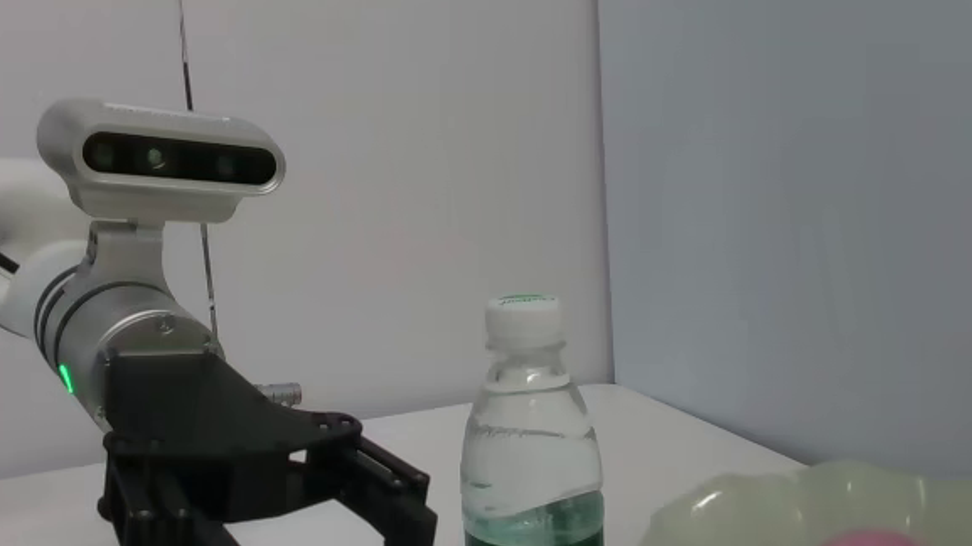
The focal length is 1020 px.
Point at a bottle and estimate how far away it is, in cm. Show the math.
Location: (529, 460)
Edges: (462, 503), (602, 501)
Span in pixels = √((602 − 462)² + (503 − 501)²) = 140 px
Actual span ≈ 5.8 cm
Depth = focal length × actual span ÷ span in pixels = 1020 × 5.8 ÷ 140 = 42.3 cm
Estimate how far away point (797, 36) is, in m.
0.69
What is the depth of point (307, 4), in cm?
84.1
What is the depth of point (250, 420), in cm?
35.3
